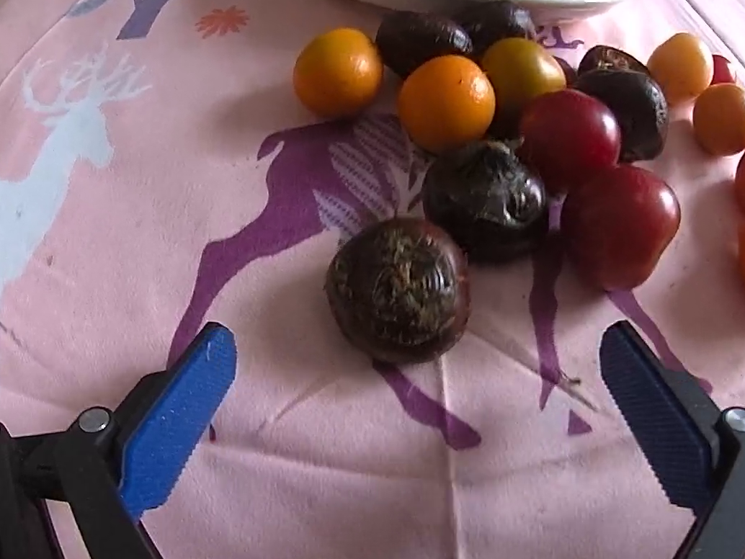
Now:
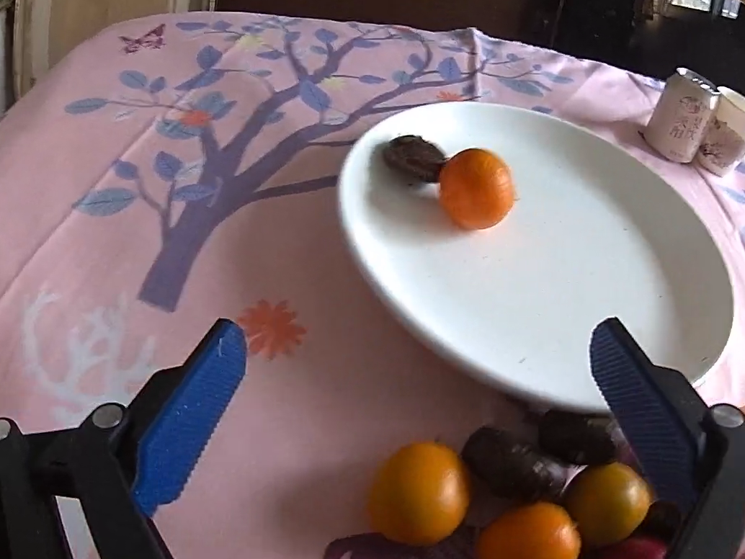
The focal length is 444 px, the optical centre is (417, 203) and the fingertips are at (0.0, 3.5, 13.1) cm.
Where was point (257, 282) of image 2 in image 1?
[211, 4]
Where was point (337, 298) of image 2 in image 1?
out of view
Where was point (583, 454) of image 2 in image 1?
[488, 31]
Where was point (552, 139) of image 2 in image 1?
out of view
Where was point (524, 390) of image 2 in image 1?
out of view
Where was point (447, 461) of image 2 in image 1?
[359, 41]
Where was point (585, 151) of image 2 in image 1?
out of view
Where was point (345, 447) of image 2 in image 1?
[281, 75]
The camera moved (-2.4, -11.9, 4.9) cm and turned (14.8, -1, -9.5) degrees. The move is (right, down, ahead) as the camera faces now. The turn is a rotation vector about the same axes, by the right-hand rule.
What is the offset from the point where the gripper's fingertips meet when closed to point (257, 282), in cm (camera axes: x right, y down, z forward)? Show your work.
Match in image 1: (211, 4)
Lens distortion: too large to triangulate
Depth ≈ 21.3 cm
Right of the camera ≈ -8.1 cm
Down from the camera ≈ 4.0 cm
Offset = (right, down, depth) - fingertips = (-8.1, 4.0, 21.3) - (0.0, 3.5, 13.1) = (-8.1, 0.5, 8.2) cm
Between the fingers? no
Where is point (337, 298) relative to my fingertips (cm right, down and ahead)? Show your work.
Match in image 1: out of view, so can't triangulate
Depth ≈ 21.6 cm
Right of the camera = (x - centre x) * depth / focal length = (337 - 417) * 21.6 / 444 = -3.9 cm
Down from the camera = (y - centre y) * depth / focal length = (298 - 203) * 21.6 / 444 = 4.6 cm
Offset = (right, down, depth) - fingertips = (-3.9, 4.6, 21.6) - (0.0, 3.5, 13.1) = (-3.9, 1.1, 8.5) cm
Between the fingers? no
